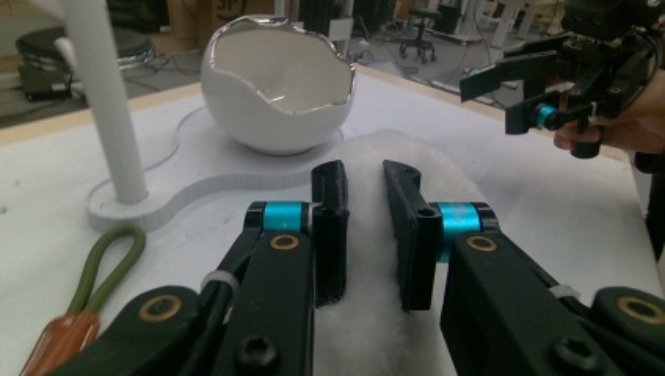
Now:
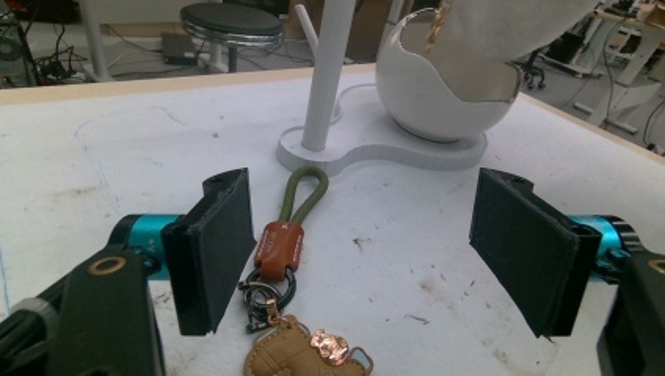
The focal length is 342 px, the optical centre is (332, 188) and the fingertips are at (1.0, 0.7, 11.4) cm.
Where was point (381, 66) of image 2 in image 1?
[205, 87]
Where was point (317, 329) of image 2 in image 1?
out of view
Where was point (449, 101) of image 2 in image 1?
[277, 115]
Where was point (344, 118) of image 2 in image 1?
[179, 152]
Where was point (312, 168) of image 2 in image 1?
[125, 227]
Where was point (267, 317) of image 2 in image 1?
out of view
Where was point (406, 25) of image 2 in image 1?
[218, 39]
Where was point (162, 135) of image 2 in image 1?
out of view
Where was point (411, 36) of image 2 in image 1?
[223, 51]
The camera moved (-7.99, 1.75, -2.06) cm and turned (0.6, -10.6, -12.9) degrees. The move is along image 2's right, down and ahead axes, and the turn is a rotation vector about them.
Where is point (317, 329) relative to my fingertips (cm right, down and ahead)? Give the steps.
Same point in image 1: out of view, so can't triangulate
Depth ~ 17.0 cm
Right of the camera = (x - centre x) * depth / focal length = (317 - 332) * 17.0 / 342 = -0.7 cm
Down from the camera = (y - centre y) * depth / focal length = (329 - 188) * 17.0 / 342 = 7.0 cm
From the fingertips = (right, down, depth) - fingertips = (-0.7, 7.0, 17.0) - (1.0, 0.7, 11.4) = (-1.7, 6.3, 5.6) cm
Between the fingers? no
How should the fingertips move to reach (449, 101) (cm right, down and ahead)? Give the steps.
Same point in image 1: (277, 115)
Lens distortion: small
Corrected for the turn = (277, 115) rotated by (-0.6, 10.6, 12.9) degrees = (357, 116)
Shift in x = 357 - 449 = -92 px
Pixels from centre = 357 - 332 = 25 px
Depth = (focal length * move right - pixels from centre * move ahead) / shift = (342 * (-7.99) - 25 * (-2.06)) / (-92) = (-2732.58 - (-51.5)) / (-92) = -2681.08 / (-92) = 29.1 cm
Right of the camera = (x - centre x) * depth / focal length = (449 - 332) * 29.1 / 342 = 10.0 cm
Down from the camera = (y - centre y) * depth / focal length = (101 - 188) * 29.1 / 342 = -7.4 cm
From the fingertips = (right, down, depth) - fingertips = (10.0, -7.4, 29.1) - (1.0, 0.7, 11.4) = (9.0, -8.1, 17.7) cm
Between the fingers? no
